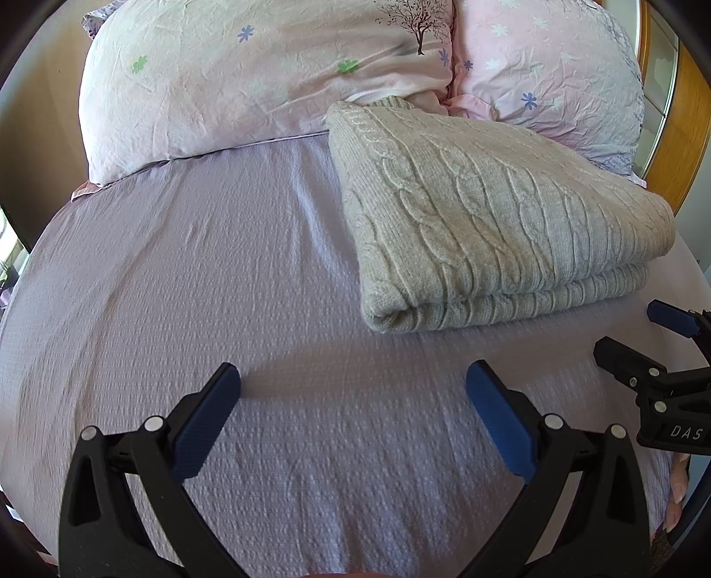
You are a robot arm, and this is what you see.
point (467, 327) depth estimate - 11.9 centimeters
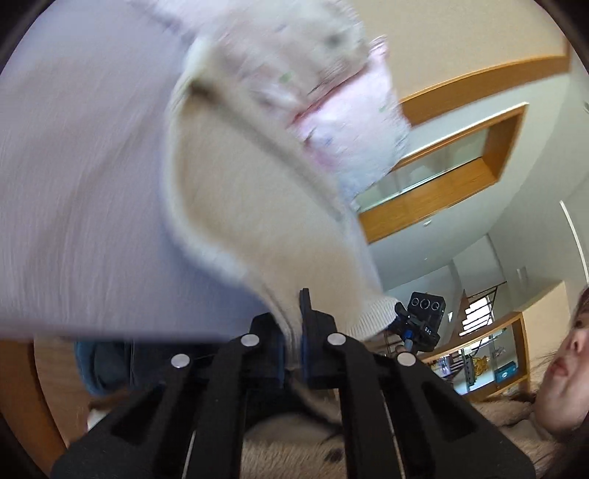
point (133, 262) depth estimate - 10.4 centimeters
